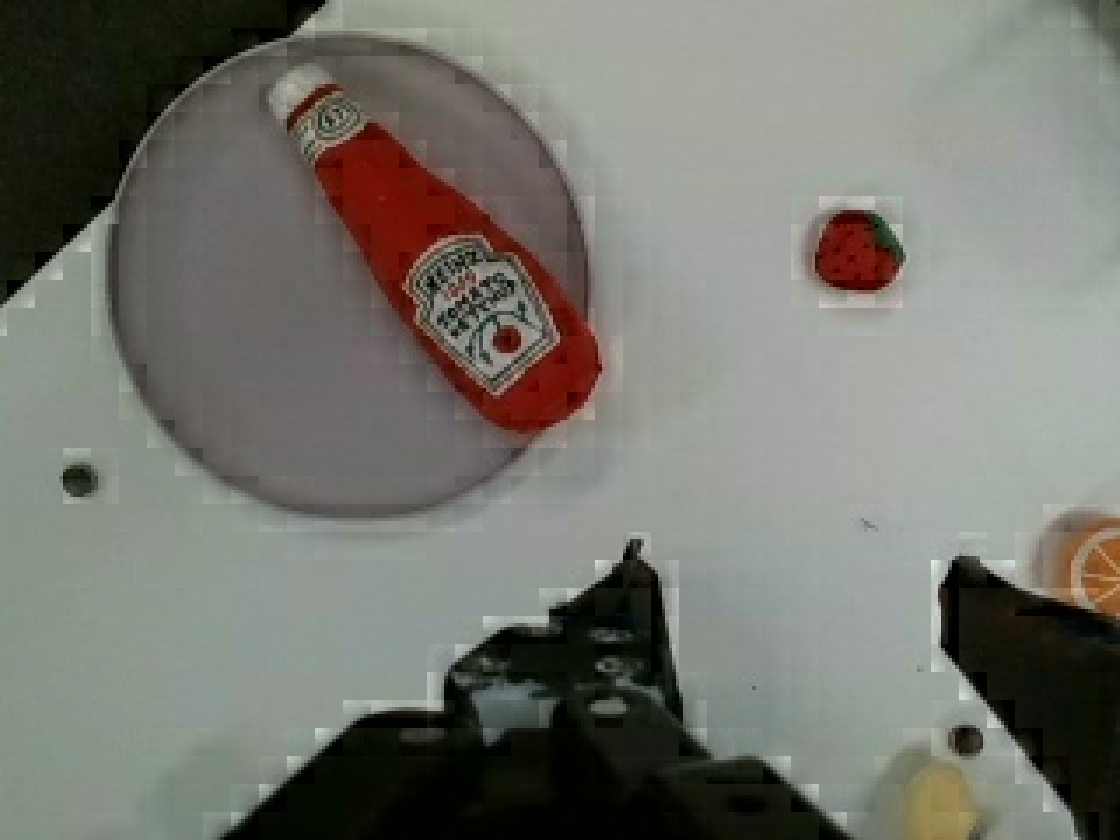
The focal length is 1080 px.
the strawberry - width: 1.7 in
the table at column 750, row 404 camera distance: 22.1 in
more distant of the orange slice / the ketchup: the orange slice
